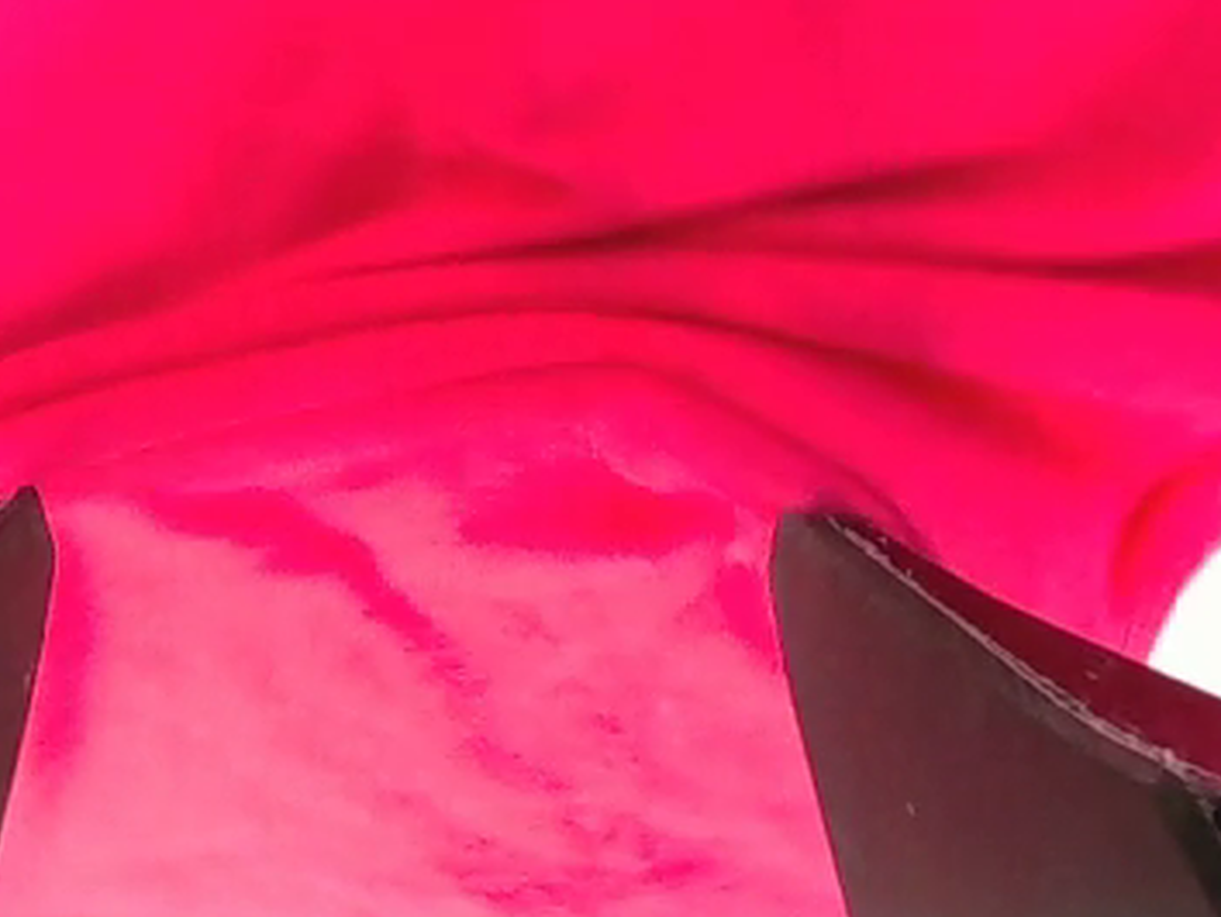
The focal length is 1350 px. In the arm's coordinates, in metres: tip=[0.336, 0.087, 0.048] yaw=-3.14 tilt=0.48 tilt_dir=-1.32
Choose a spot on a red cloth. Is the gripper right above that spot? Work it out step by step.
Red cloth: at (443, 70)
Where the gripper would land: (424, 474)
Offset right in the image: about 0.002 m
Offset up in the image: about 0.048 m
Image right, in the arm's axes = (cos(yaw), sin(yaw)) = (cos(-3.14), sin(-3.14)) = (-1.000, -0.002)
Image up, in the arm's axes = (-sin(yaw), cos(yaw)) = (0.002, -1.000)
Move = offset right * image right + offset up * image up = 0.002 * (-1.000, -0.002) + 0.048 * (0.002, -1.000) = (-0.002, -0.048) m
Target = tip + move = (0.336, 0.087) + (-0.002, -0.048) = (0.334, 0.039) m
Distance to move = sqrt((-0.002)^2 + (-0.048)^2) = 0.048 m
Lined up (within 0.02 m)? 0.048 >= 0.02, so no
